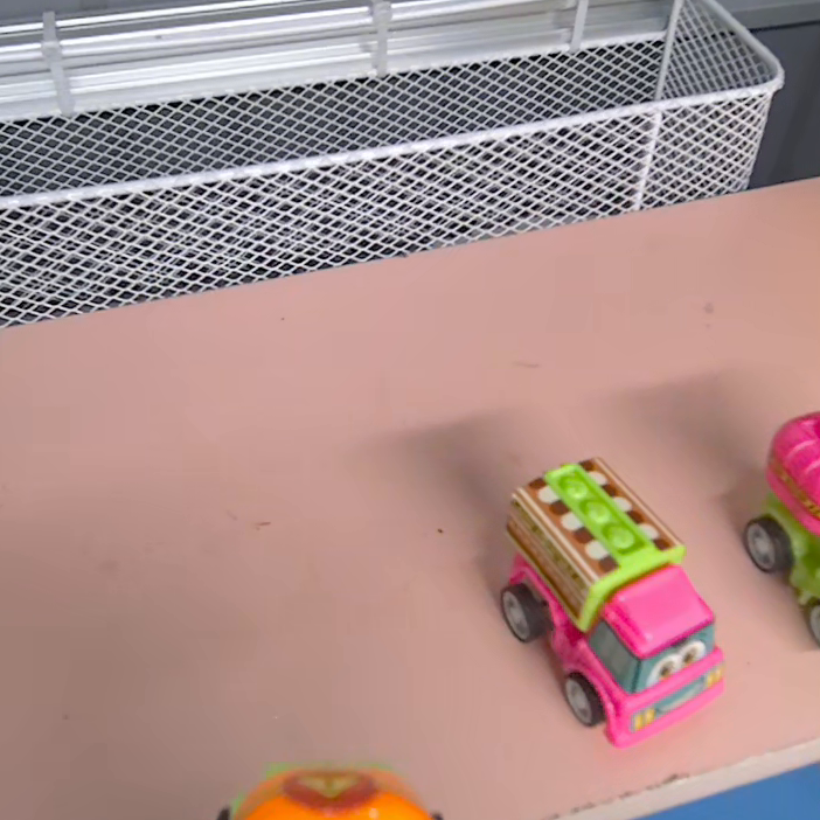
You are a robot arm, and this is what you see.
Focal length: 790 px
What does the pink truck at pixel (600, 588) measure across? 1.3 in.
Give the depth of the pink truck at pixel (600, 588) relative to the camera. 6.3 in.
